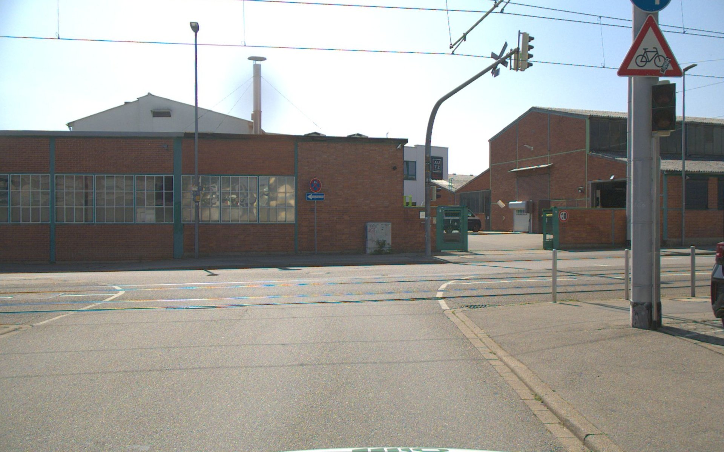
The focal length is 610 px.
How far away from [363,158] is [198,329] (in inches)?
805

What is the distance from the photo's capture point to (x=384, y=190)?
28139mm

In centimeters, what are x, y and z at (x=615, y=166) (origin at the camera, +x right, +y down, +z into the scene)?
(1496, -323, 3684)

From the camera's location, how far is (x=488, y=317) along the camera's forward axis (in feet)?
29.6

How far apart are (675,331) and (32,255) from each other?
2551cm

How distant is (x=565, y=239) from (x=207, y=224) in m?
17.7

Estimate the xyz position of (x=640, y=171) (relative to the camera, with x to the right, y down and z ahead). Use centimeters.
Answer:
(1423, -254, 3183)

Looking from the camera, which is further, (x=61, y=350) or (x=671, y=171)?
(x=671, y=171)

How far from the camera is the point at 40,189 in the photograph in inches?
1008

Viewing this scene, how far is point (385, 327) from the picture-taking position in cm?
816

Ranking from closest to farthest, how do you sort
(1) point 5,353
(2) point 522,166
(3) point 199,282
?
(1) point 5,353 → (3) point 199,282 → (2) point 522,166

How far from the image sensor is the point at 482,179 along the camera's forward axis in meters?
51.9

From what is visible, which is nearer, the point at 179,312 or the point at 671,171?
the point at 179,312

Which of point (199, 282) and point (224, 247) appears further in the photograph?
point (224, 247)

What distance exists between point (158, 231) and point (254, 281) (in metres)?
13.3

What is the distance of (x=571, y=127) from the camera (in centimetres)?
4083

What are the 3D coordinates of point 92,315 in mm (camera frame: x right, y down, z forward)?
(-4056, 1317, 8985)

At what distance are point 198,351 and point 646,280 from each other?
11.5 meters

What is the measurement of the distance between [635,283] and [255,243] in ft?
56.1

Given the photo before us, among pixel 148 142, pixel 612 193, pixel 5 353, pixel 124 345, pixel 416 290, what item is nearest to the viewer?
pixel 5 353

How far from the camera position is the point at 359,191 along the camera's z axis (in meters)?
27.9

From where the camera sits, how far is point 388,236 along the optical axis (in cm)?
2778

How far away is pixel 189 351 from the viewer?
6599mm
